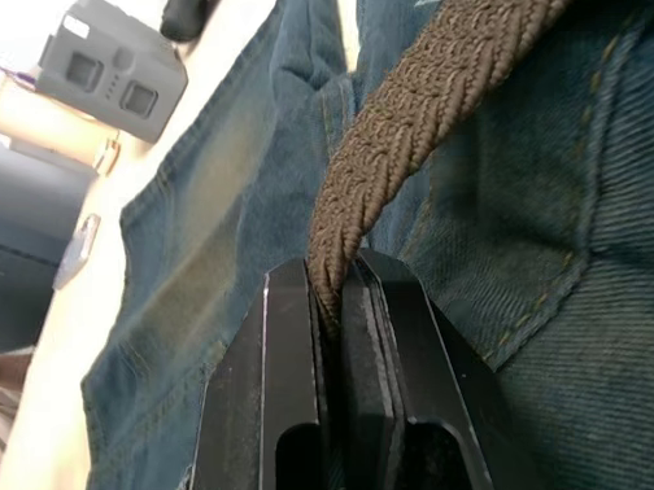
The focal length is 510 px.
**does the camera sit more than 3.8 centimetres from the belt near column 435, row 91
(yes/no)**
Yes.

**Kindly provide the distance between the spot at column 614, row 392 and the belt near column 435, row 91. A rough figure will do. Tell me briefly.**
Roughly 5 centimetres.

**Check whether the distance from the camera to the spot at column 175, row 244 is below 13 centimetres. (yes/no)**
No.

